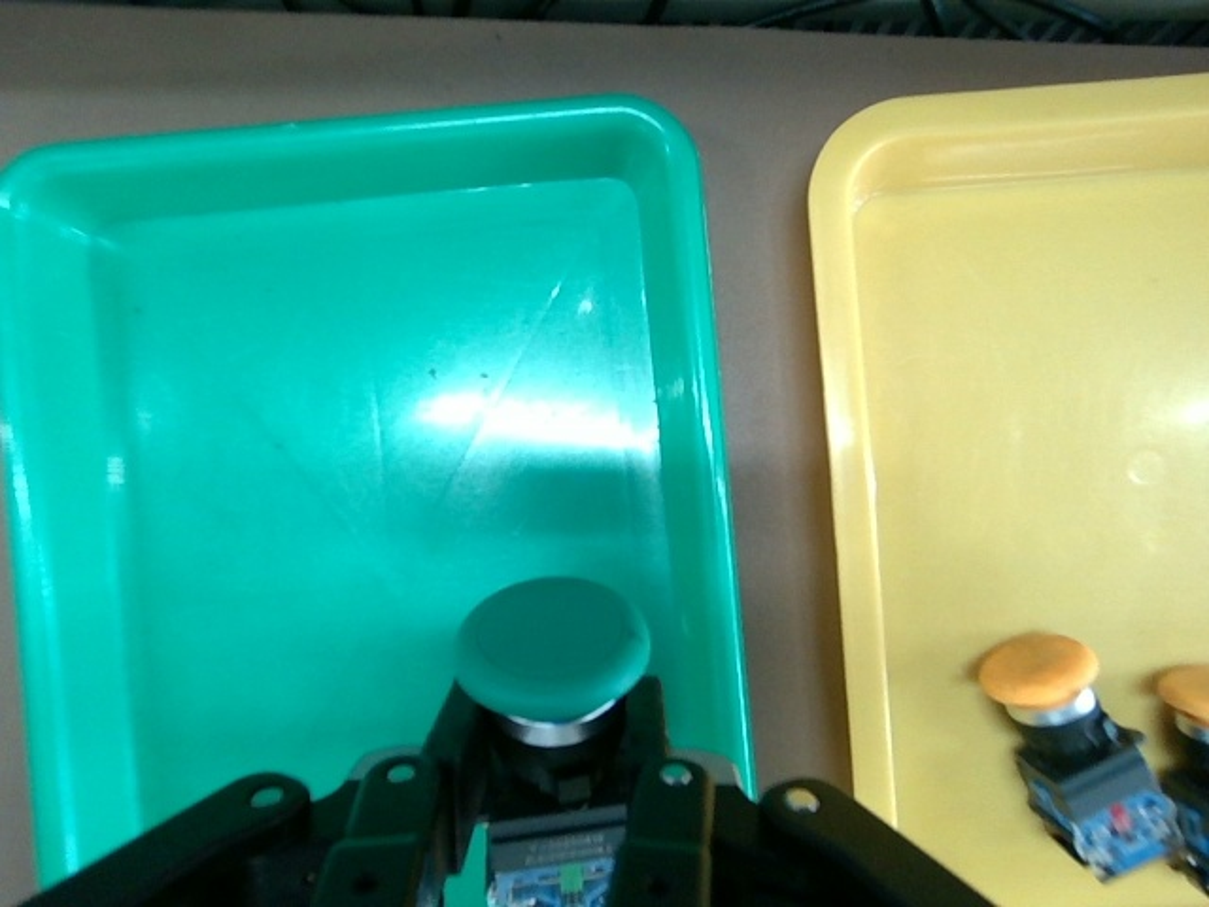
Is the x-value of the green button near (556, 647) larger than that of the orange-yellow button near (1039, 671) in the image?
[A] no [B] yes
[A]
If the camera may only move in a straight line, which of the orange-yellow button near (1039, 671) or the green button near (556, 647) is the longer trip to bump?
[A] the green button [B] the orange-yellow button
[B]
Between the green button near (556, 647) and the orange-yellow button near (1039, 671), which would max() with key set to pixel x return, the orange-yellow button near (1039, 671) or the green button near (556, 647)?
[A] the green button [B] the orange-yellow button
[B]
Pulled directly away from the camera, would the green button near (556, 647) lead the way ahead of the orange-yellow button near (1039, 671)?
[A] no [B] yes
[A]
